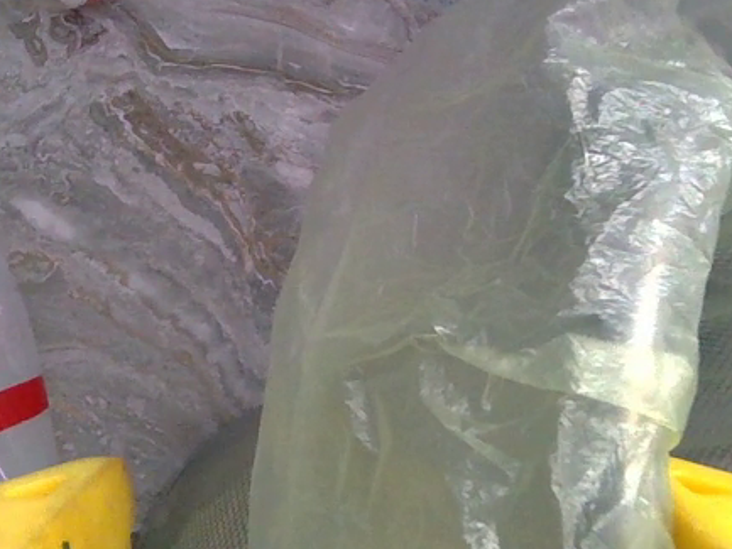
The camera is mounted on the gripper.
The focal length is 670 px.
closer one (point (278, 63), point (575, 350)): Point (575, 350).
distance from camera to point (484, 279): 8.1 cm.
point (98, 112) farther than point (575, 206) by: 28.0 cm.
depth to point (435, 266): 8.6 cm.
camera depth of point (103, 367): 31.9 cm.
